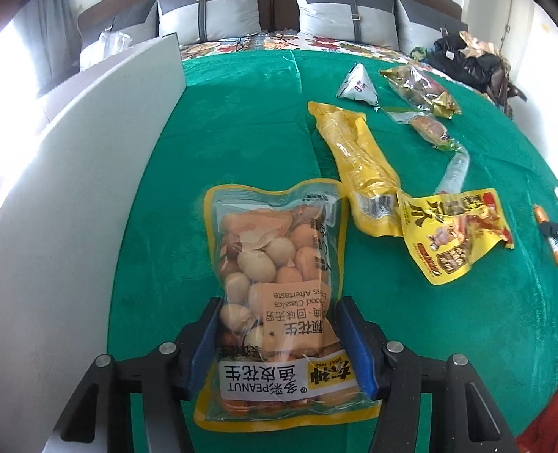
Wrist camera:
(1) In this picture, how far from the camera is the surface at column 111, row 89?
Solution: The surface at column 111, row 89 has a depth from the camera of 119 mm.
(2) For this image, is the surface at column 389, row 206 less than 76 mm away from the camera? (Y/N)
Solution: N
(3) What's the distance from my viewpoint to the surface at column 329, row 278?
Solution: The camera is separated from the surface at column 329, row 278 by 112 mm.
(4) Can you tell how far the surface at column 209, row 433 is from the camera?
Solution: The surface at column 209, row 433 is at a depth of 81 mm.
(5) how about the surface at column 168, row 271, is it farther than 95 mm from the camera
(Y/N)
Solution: Y
